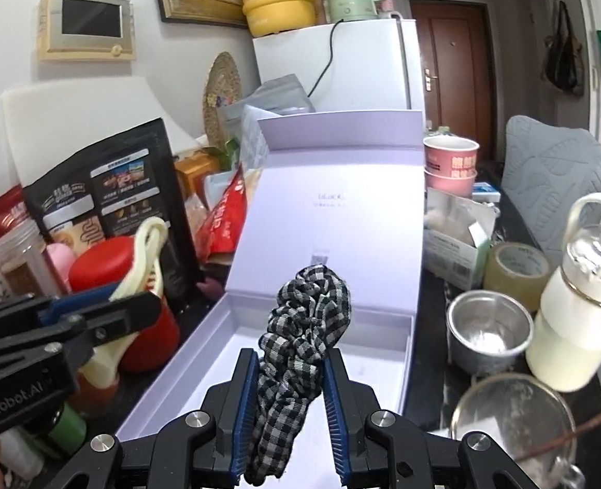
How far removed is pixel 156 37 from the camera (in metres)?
0.586

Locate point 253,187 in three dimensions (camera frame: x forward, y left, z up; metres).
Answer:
(0.432, 0.065, 0.078)

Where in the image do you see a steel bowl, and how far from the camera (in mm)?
(488, 333), 309 mm

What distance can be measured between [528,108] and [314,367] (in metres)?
3.232

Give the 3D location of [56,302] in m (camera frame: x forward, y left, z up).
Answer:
(0.127, 0.126, -0.027)

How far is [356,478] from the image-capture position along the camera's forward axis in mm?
58

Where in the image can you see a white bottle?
(582, 313)

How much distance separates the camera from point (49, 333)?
0.296 ft

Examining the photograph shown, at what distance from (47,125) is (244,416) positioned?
21.47 inches

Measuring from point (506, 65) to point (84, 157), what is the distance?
362.0 cm

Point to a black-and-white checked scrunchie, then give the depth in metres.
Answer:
(302,329), 0.119 metres

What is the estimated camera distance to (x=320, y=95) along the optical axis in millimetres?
903

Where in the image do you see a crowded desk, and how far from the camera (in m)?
[432,313], 0.372 m

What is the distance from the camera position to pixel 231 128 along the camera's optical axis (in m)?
0.615

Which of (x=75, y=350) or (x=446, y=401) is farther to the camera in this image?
(x=446, y=401)

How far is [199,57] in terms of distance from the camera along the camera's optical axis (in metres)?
0.747

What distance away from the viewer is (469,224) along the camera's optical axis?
378mm

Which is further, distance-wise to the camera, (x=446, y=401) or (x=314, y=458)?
(x=446, y=401)

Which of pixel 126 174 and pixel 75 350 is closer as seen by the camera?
pixel 75 350

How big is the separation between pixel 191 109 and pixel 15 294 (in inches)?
25.64

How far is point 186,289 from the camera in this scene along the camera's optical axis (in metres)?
0.440
